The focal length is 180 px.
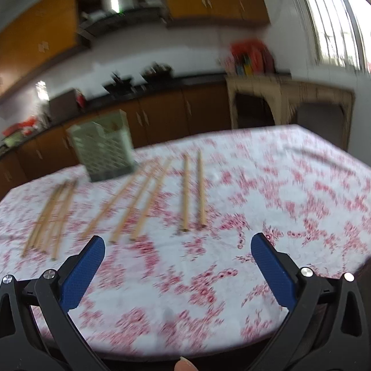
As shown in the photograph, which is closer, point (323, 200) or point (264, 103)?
point (323, 200)

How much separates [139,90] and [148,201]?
1446 millimetres

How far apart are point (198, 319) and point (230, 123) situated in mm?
1651

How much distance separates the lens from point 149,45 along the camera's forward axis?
4.800 feet

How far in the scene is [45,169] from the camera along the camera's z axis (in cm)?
142.9

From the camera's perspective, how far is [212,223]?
0.801ft

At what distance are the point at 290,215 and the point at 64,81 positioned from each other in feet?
7.801

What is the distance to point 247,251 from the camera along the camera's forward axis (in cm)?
19.9

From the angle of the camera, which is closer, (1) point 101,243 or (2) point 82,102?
(1) point 101,243

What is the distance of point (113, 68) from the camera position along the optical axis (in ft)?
5.010

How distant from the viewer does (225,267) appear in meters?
0.186

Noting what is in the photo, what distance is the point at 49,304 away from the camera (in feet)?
0.135

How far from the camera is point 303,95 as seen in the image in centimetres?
69.4

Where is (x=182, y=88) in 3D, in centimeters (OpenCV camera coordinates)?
(-1.6, -81.7, 131.9)

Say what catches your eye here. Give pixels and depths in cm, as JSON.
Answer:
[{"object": "holder", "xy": [103, 150], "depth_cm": 35.6}]

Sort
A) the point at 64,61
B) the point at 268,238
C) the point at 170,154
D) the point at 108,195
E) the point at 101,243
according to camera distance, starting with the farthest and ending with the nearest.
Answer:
the point at 64,61
the point at 170,154
the point at 108,195
the point at 268,238
the point at 101,243

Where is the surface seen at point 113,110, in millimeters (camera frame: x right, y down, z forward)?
(-606, -643, 1309)

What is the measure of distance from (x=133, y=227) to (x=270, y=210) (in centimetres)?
21.1
